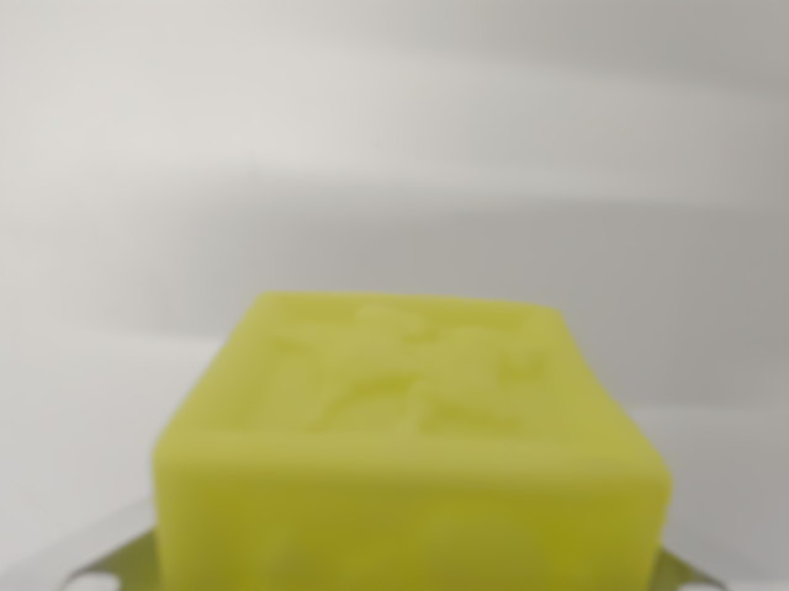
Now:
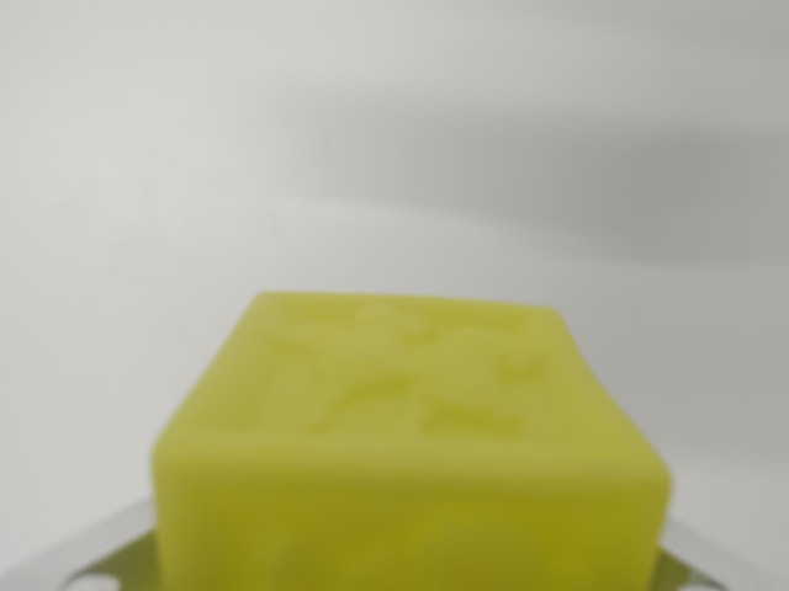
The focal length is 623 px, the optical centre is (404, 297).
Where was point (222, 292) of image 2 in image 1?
[78, 430]
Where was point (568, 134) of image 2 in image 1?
[706, 154]
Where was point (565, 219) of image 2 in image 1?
[691, 306]
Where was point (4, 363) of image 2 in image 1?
out of view
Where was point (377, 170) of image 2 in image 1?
[350, 219]
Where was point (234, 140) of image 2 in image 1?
[83, 166]
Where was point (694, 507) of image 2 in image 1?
out of view
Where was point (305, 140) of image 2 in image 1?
[214, 166]
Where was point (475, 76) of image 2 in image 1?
[533, 45]
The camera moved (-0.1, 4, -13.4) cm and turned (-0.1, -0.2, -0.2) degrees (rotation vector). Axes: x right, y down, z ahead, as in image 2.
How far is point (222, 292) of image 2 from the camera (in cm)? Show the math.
Same point in image 1: (78, 430)
Lens distortion: small
Without the rotation = (78, 430) rotated by (0.1, 0.2, 0.2) degrees = (80, 427)
Parallax in x = 80 - 222 = -142 px
Pixels from centre = 80 - 404 = -324 px
Depth = (focal length * move right - pixels from centre * move ahead) / parallax = (623 * (-0.1) - (-324) * (-13.4)) / (-142) = (-62.3 - 4341.6) / (-142) = -4403.9 / (-142) = 31.0 cm
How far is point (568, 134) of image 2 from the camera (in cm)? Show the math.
Same point in image 1: (706, 154)
Lens distortion: small
Without the rotation = (706, 154) rotated by (0.1, 0.2, 0.2) degrees = (709, 154)
Parallax in x = 709 - 568 = 141 px
Pixels from centre = 709 - 404 = 305 px
Depth = (focal length * move right - pixels from centre * move ahead) / parallax = (623 * (-0.1) - 305 * (-13.4)) / 141 = (-62.3 - (-4087)) / 141 = 4024.7 / 141 = 28.5 cm
